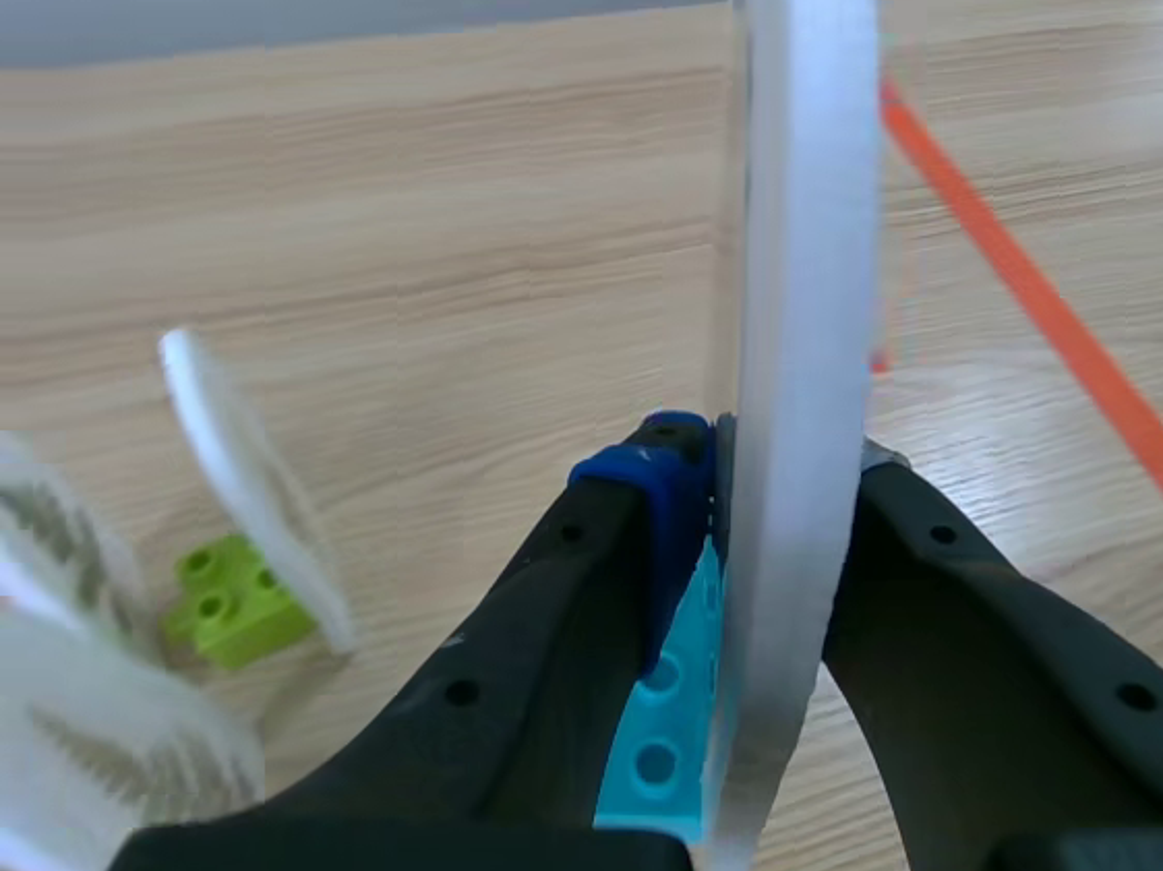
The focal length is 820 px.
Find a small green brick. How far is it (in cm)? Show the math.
Position in the image: (245, 598)
Edges: (184, 557), (263, 656)
Size in pixels = sqrt((263 - 184)**2 + (656 - 557)**2) = 127 px
Real size ~ 3.5 cm
Distance = focal length * real size / size in pixels = 820 * 3.5 / 127 = 22.6 cm
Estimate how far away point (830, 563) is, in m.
0.088
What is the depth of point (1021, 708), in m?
0.091
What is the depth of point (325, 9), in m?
0.972
